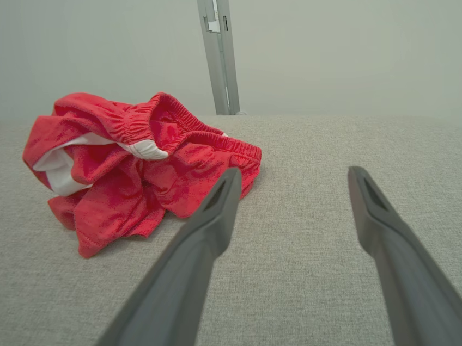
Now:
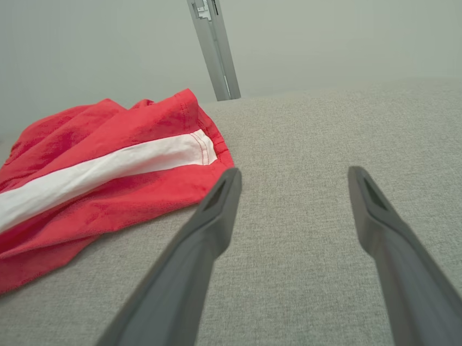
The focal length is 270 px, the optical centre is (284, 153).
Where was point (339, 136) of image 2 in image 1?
[331, 167]
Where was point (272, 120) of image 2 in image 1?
[268, 143]
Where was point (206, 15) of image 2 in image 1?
[216, 28]
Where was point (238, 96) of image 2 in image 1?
[237, 111]
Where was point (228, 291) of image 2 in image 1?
[207, 314]
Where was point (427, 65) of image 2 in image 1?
[422, 102]
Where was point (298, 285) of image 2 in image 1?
[276, 315]
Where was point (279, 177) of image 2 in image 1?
[269, 202]
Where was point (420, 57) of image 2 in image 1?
[416, 95]
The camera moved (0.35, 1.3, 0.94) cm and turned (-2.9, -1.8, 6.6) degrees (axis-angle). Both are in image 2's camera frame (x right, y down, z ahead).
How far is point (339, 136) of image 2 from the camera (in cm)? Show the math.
Same point in image 1: (331, 167)
Lens distortion: small
Without the rotation = (331, 167) rotated by (2.9, 1.8, -6.6) degrees = (340, 147)
Shift in y = 147 - 136 = 11 px
Pixels from centre = 147 - 153 = -6 px
Depth = (focal length * move down - pixels from centre * move ahead) / shift = (270 * 1.3 - (-6) * 0.94) / 11 = (351 - (-5.64)) / 11 = 356.64 / 11 = 32.4 cm
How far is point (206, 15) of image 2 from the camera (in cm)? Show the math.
Same point in image 1: (216, 28)
Lens distortion: small
Without the rotation = (216, 28) rotated by (2.9, 1.8, -6.6) degrees = (209, 21)
Shift in y = 21 - 15 = 6 px, too small to triangulate
Depth by eye ≈ 67.2 cm
